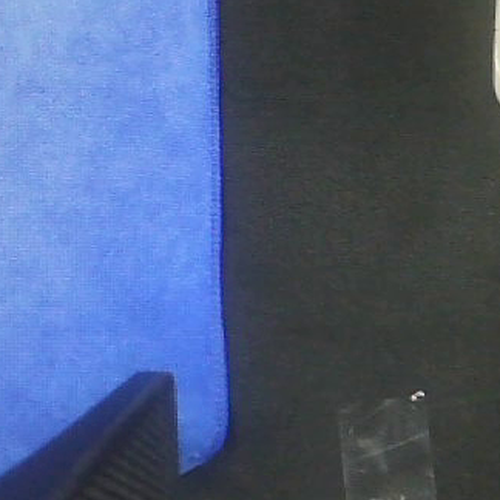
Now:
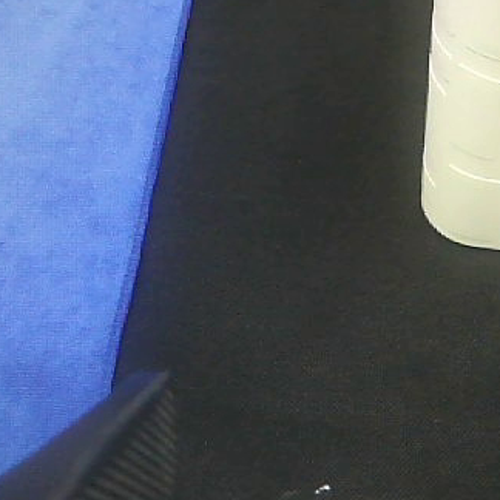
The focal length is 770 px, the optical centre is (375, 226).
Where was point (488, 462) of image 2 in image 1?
out of view
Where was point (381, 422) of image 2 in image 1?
[467, 328]
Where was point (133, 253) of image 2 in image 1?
[213, 173]
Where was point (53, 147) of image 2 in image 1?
[110, 55]
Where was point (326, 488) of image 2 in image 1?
[421, 394]
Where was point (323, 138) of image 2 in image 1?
[382, 8]
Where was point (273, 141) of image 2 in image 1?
[331, 19]
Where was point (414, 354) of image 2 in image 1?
[494, 257]
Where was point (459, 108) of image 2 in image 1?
out of view
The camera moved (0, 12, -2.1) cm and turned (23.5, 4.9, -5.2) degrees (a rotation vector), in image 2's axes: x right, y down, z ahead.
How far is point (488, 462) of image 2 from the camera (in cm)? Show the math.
Match in image 1: out of view, so can't triangulate
Estimated depth ≈ 36.6 cm
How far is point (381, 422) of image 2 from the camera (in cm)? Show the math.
Match in image 1: (467, 328)
Lens distortion: small
Without the rotation = (467, 328) rotated by (-23.5, -4.9, 5.2) degrees = (382, 694)
Parallax in y = 694 - 422 = 272 px
Pixels from centre = 694 - 226 = 468 px
Depth = (focal length · move down - pixels from centre · move ahead) / parallax = (770 · 12 - 468 · (-2.1)) / 272 = (9240 - (-982.8)) / 272 = 10222.8 / 272 = 37.6 cm
